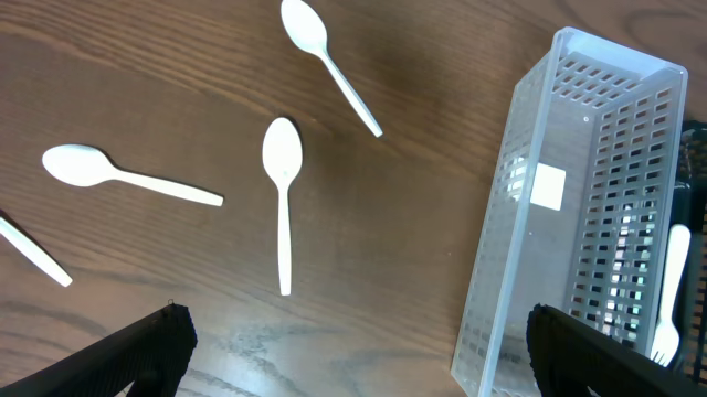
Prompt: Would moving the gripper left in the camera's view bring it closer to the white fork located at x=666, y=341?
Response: No.

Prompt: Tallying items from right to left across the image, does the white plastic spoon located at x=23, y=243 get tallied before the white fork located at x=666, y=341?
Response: No.

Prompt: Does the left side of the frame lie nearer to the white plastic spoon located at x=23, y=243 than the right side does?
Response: Yes.

